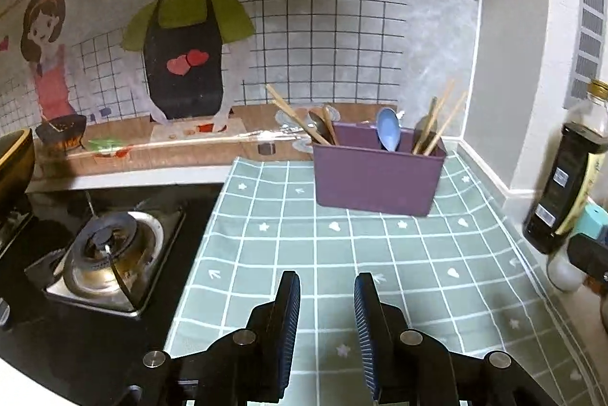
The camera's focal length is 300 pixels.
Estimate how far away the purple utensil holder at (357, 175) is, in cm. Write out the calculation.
Real size ≈ 18.1 cm
Opposite edges: (313, 161), (440, 176)
Size in pixels = sqrt((440 - 313)^2 + (176 - 161)^2) = 128 px
Distance from the camera = focal length * real size / size in pixels = 300 * 18.1 / 128 = 42.4 cm
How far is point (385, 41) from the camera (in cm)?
45.7
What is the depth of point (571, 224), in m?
0.327
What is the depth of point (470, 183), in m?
0.482
